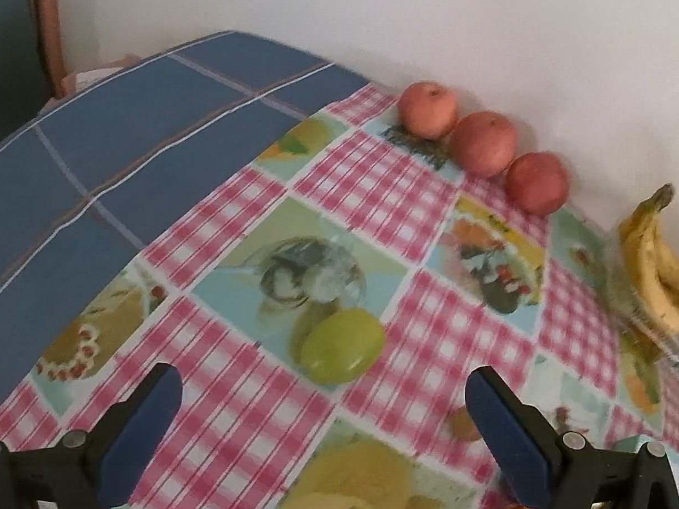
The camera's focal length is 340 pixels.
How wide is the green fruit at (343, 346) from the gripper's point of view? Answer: I'd put it at 4.9 cm.
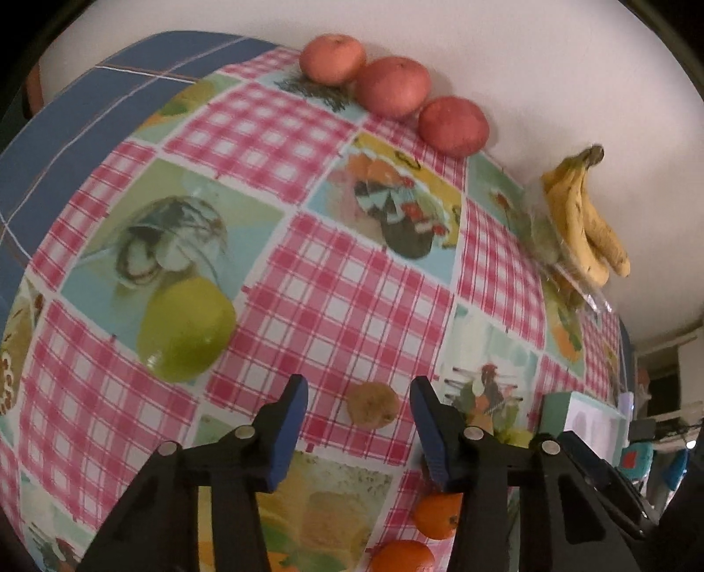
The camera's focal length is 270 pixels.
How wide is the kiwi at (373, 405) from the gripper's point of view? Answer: I'd put it at 2.7 cm.
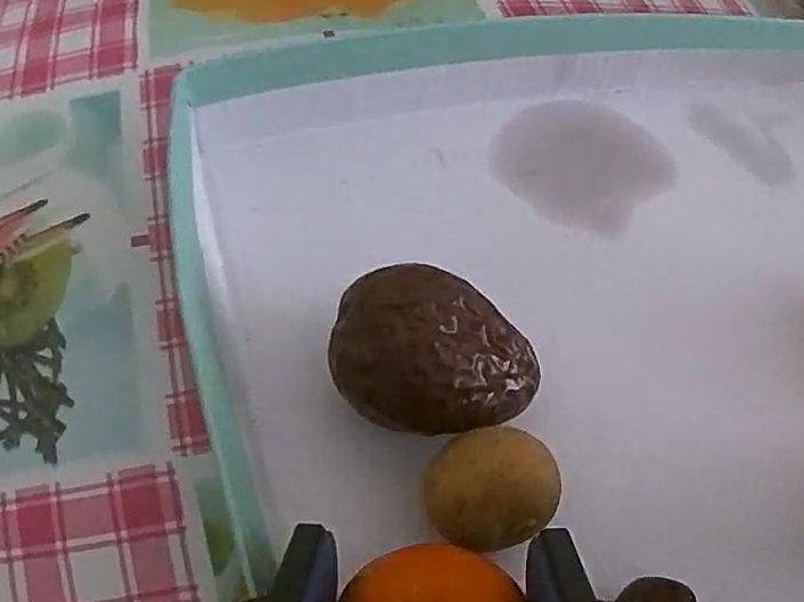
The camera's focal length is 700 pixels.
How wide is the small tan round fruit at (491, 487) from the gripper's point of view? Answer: I'd put it at 2.6 cm.
